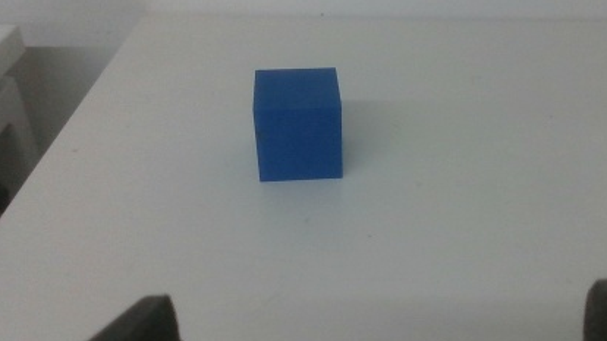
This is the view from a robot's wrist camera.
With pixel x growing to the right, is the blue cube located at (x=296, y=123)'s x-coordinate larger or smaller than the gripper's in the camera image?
smaller
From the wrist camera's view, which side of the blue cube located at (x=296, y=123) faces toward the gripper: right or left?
right
